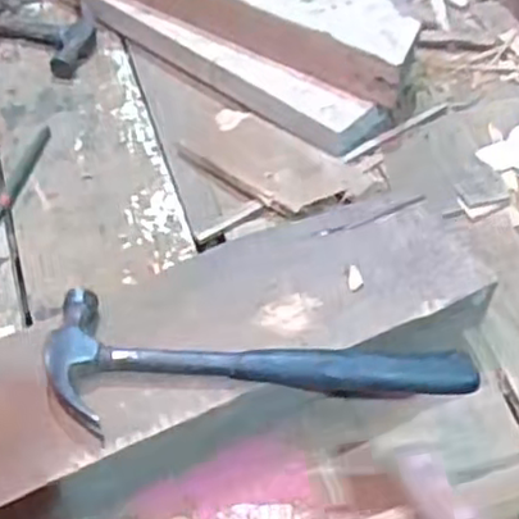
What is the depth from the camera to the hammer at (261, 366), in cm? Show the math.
Edge pixels: (59, 325), (471, 393)
Real size across the line of sight ≈ 32.3 cm
Size in the image = √((471 − 59)² + (393 − 325)²) = 418 px
Focal length ≈ 830 px
Distance from the camera = focal length × real size ÷ size in the image = 830 × 32.3 ÷ 418 = 64.1 cm
